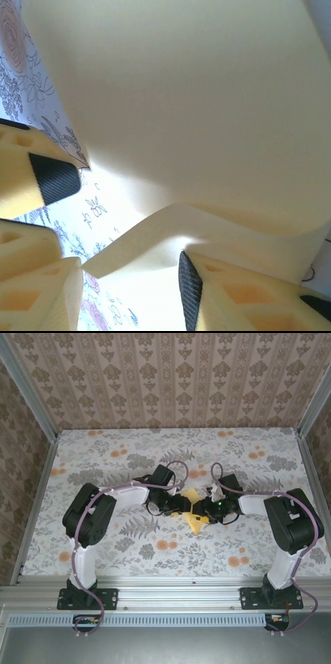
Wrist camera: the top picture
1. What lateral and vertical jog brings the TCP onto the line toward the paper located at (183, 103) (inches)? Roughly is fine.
1 in to the right, 2 in up.
